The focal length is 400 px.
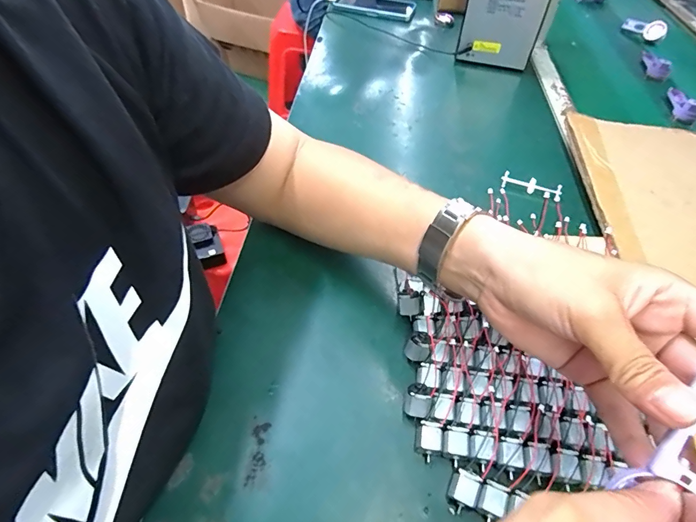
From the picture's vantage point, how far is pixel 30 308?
0.610 ft

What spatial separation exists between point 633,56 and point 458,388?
35.21 inches

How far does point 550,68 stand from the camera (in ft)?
2.318

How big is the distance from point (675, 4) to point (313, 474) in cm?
147.0

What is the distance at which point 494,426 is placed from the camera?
0.303 meters

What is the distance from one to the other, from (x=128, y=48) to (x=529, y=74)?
67.5 cm

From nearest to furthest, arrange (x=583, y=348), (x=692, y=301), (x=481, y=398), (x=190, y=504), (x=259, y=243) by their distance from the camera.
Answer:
(x=692, y=301)
(x=583, y=348)
(x=190, y=504)
(x=481, y=398)
(x=259, y=243)

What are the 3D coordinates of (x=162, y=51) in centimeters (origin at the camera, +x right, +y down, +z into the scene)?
(-11.1, -12.7, 24.6)

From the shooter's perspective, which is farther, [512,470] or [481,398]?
[481,398]

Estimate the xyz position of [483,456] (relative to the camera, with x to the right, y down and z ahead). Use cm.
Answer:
(10.0, 14.2, 29.1)

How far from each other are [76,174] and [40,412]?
0.111 meters

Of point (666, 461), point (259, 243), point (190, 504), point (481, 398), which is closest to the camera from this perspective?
point (666, 461)

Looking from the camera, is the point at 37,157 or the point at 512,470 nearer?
the point at 37,157

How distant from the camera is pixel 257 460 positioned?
0.302 m

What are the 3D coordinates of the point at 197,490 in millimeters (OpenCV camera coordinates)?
(-103, 159, 290)

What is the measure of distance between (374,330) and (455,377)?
84 millimetres

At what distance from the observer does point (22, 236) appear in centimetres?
18.5

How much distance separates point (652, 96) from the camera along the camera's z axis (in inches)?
28.87

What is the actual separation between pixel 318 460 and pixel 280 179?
232 millimetres

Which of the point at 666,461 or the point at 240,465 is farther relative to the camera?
the point at 240,465

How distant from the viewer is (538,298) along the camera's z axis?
8.24 inches

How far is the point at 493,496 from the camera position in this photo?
274 mm

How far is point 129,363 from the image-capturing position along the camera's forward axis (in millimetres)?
263
